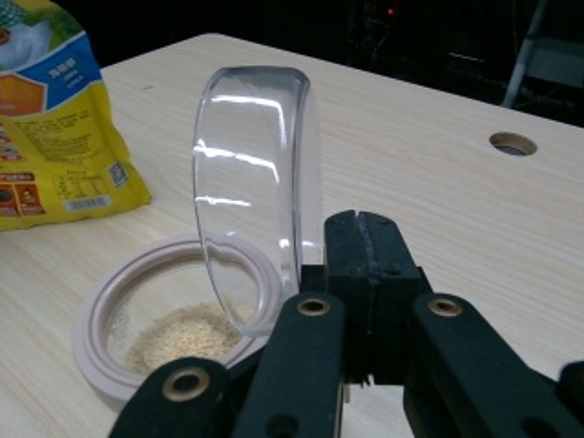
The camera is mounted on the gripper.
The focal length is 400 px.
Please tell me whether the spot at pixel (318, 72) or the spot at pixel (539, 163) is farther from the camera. That would be the spot at pixel (318, 72).
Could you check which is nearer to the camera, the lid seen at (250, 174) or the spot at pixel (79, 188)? The lid seen at (250, 174).
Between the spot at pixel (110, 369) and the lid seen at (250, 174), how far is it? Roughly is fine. It's about 9 centimetres.
